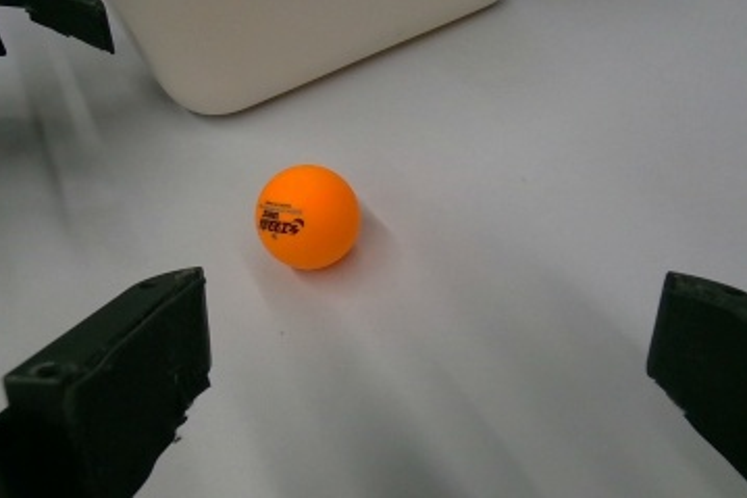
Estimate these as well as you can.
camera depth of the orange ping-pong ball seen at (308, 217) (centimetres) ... 15.8
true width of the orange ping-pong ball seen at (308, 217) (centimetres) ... 3.8
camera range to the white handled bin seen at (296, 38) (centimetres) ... 23.7
